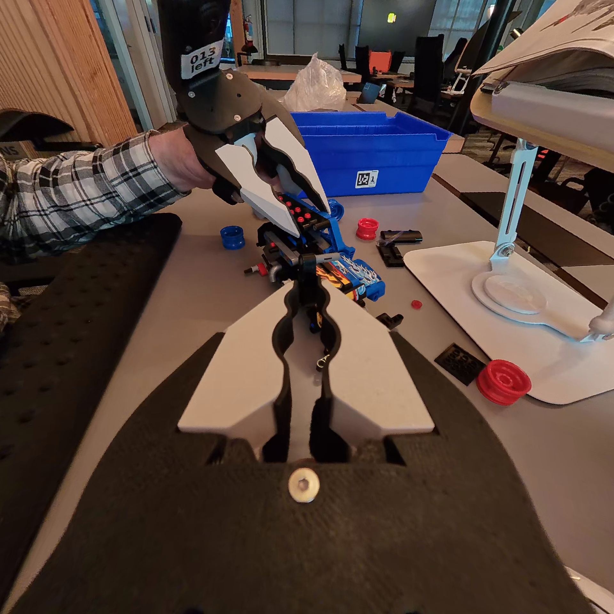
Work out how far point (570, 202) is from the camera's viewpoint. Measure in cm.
177
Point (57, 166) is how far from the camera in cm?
30
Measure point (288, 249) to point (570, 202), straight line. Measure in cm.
247
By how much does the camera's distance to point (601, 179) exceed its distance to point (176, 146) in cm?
127
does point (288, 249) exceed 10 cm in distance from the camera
yes
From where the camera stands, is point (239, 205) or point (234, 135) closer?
point (234, 135)
